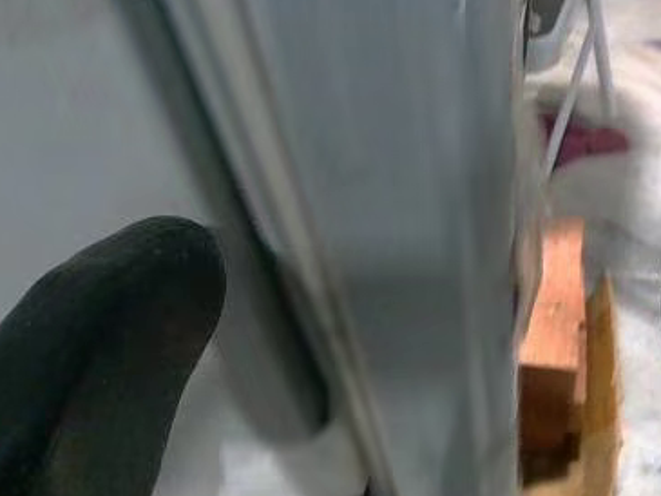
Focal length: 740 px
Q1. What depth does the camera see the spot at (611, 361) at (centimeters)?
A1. 83.7 centimeters.

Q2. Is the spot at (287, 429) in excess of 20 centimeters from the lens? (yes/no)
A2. No.

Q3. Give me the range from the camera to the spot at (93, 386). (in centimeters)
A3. 7.0 centimeters.

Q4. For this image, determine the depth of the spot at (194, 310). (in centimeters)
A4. 9.5 centimeters.

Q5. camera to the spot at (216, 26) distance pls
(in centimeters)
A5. 8.1 centimeters.

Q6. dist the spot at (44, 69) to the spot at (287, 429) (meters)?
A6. 0.087 meters.

